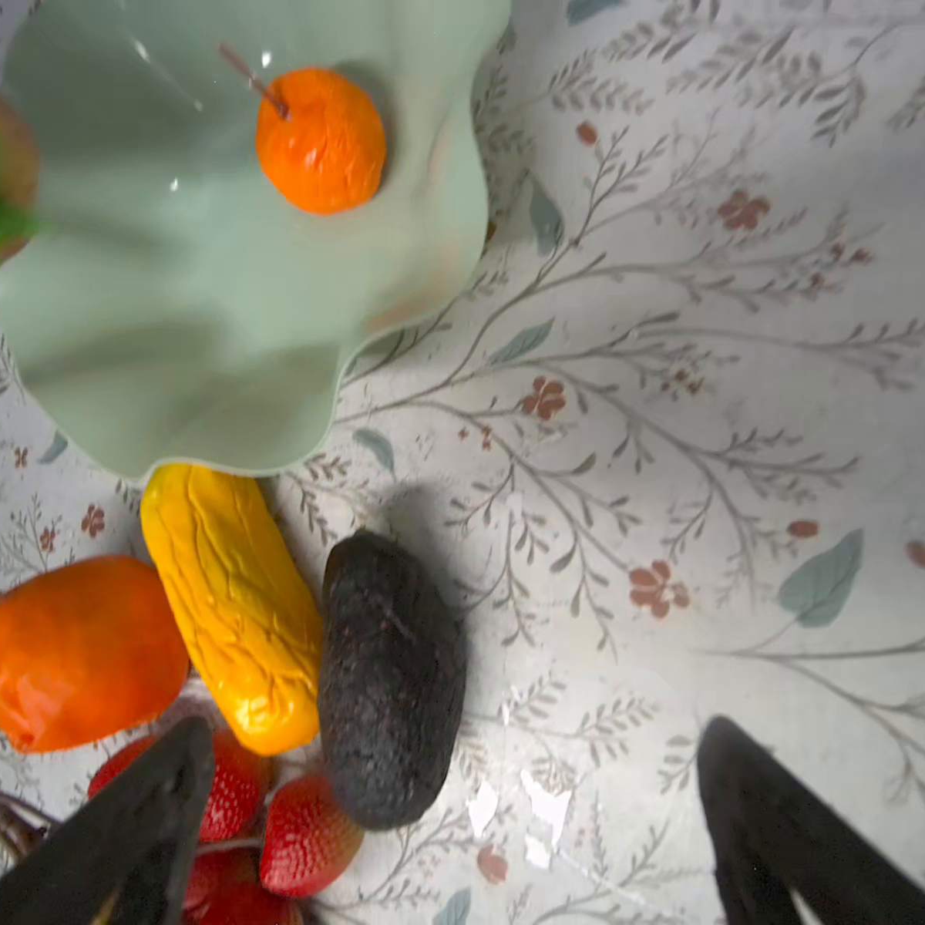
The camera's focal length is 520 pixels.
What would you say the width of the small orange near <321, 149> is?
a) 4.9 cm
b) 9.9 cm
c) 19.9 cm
a) 4.9 cm

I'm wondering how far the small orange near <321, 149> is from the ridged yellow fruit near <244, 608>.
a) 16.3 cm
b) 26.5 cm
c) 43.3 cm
a) 16.3 cm

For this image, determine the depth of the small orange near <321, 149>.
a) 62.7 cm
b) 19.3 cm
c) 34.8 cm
b) 19.3 cm

